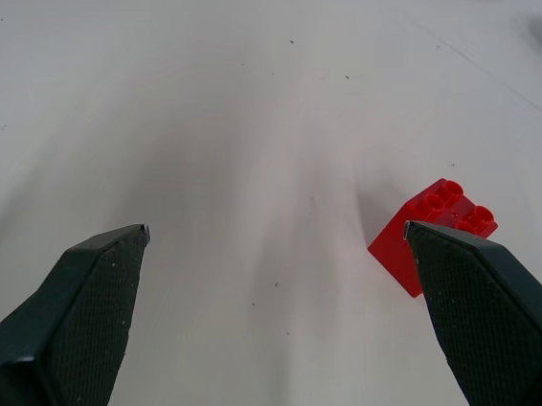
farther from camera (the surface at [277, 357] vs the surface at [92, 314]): the surface at [277, 357]
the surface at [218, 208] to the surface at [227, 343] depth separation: 1.5 inches
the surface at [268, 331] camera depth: 6.1 inches
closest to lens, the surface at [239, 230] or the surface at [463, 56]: the surface at [239, 230]
